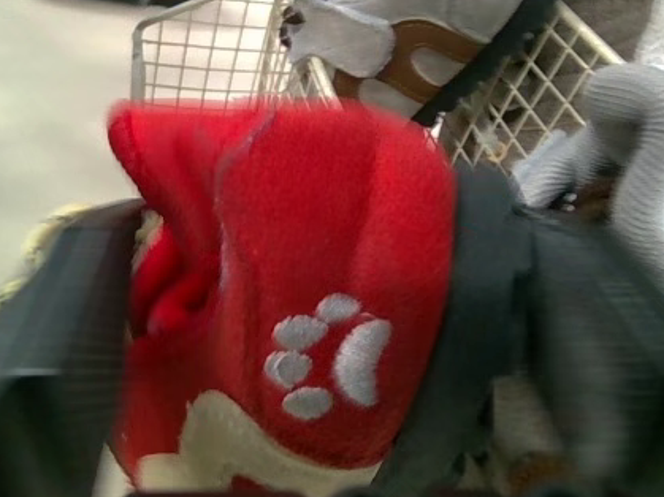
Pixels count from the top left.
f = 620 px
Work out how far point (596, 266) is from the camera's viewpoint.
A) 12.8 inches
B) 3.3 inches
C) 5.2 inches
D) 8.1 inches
B) 3.3 inches
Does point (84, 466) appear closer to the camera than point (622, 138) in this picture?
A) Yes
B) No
A) Yes
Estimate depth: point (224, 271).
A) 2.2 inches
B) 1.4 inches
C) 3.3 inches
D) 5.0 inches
C) 3.3 inches
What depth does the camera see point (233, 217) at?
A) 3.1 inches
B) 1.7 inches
A) 3.1 inches
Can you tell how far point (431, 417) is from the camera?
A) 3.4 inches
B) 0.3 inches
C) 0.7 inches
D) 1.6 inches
A) 3.4 inches
